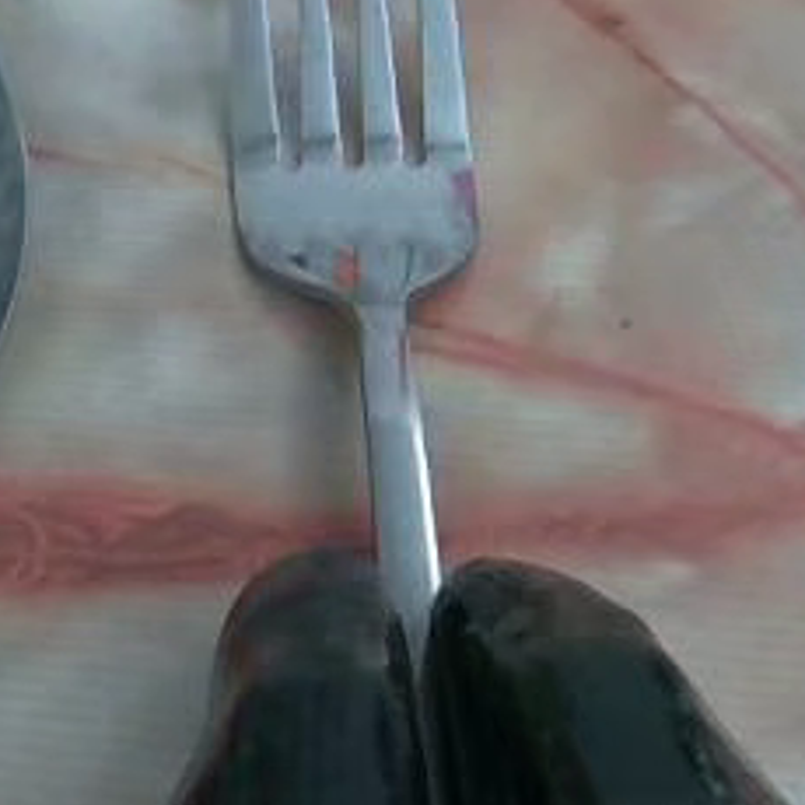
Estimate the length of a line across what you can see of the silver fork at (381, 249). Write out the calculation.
True size ≈ 2.1 cm
Edges: (253, 262), (473, 241)
Size in pixels = √((473 − 253)² + (262 − 241)²) = 221 px
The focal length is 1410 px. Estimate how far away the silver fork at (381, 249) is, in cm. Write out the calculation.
Depth = focal length × true size ÷ size in pixels = 1410 × 2.1 ÷ 221 = 13.4 cm
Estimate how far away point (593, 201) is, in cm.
13.9
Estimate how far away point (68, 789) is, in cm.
10.6
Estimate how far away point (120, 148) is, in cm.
14.1
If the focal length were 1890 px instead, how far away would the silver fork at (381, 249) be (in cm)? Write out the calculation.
Depth = focal length × true size ÷ size in pixels = 1890 × 2.1 ÷ 221 = 18.0 cm
